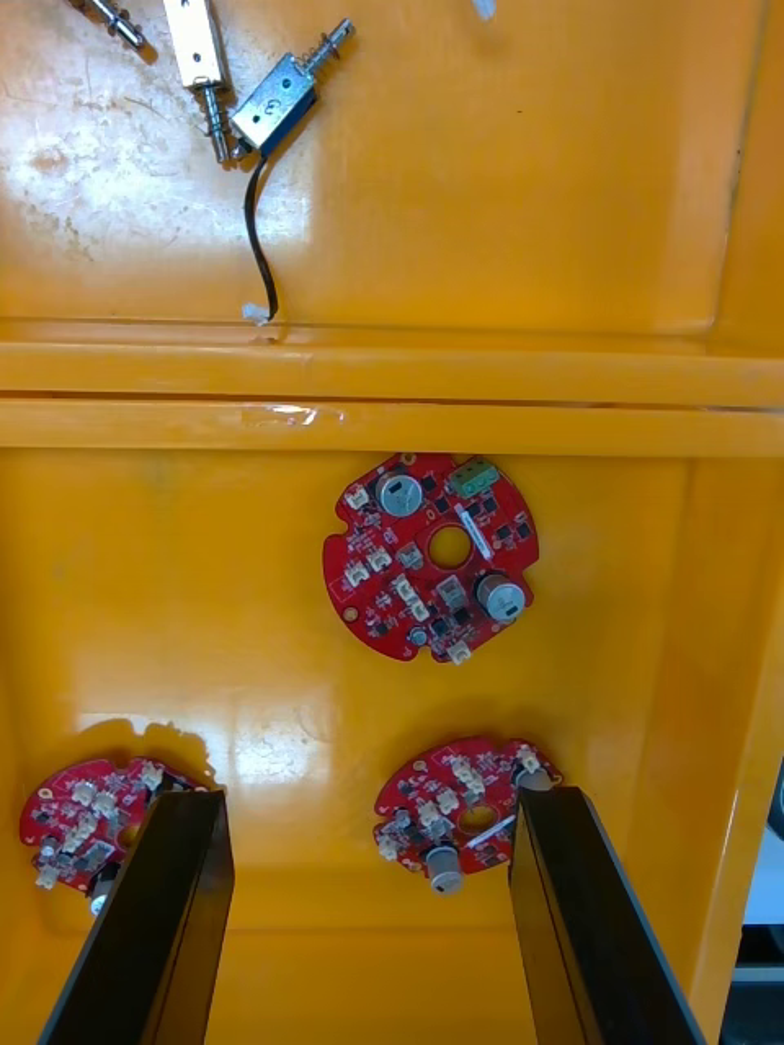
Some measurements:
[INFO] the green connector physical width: 1.7 cm
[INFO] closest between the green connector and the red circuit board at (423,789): The green connector
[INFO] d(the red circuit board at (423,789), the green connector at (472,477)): 15.0 cm
